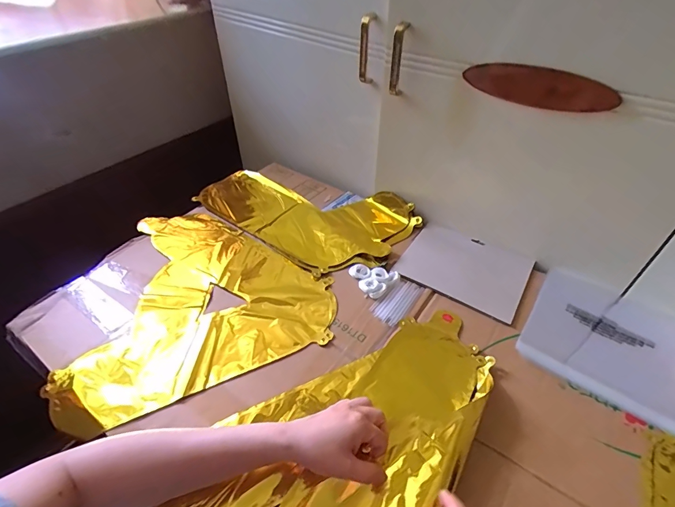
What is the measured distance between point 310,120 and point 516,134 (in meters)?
0.575

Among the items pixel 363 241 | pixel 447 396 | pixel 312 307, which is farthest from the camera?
pixel 363 241

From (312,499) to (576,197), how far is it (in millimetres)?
583

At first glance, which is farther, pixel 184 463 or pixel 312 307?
pixel 312 307

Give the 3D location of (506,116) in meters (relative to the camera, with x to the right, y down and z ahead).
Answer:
(0.278, -0.225, 0.613)

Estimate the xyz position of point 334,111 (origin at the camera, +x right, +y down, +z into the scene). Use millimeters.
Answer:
(-7, -395, 1037)

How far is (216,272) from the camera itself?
0.610 m

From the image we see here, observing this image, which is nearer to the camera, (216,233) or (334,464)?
(334,464)

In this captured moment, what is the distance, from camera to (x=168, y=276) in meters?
0.597

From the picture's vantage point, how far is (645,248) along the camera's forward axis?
57.2 cm

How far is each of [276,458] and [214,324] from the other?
0.772ft

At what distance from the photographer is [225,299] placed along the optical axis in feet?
1.876

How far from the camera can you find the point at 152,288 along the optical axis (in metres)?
0.586

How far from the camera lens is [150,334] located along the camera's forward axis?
52.6 centimetres

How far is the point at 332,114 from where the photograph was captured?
3.412 ft

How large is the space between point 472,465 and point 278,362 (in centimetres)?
25.8

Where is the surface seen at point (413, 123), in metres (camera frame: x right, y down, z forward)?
(0.133, -0.226, 0.647)

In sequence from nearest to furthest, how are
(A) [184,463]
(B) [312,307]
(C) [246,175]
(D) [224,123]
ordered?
(A) [184,463], (B) [312,307], (C) [246,175], (D) [224,123]

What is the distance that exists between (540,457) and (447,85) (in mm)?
544

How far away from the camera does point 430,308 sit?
22.36 inches

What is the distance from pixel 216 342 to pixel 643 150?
0.674 m

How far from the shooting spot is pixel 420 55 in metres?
0.578

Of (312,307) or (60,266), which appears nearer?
(312,307)
